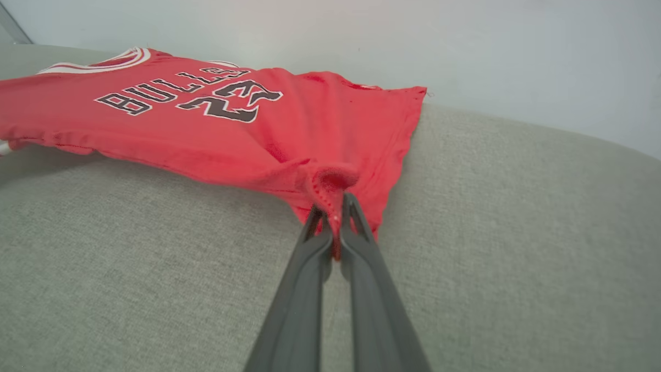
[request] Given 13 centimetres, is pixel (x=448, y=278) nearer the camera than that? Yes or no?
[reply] No.
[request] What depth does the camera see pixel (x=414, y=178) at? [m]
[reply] Somewhere near 0.214 metres.
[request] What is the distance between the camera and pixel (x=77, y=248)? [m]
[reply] Estimated at 0.170 metres.
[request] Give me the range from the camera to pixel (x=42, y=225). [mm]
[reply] The camera is 181 millimetres from pixel (x=42, y=225).
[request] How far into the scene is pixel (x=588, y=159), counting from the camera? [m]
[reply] Looks like 0.241 metres.
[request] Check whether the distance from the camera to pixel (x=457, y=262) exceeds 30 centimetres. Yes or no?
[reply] No.
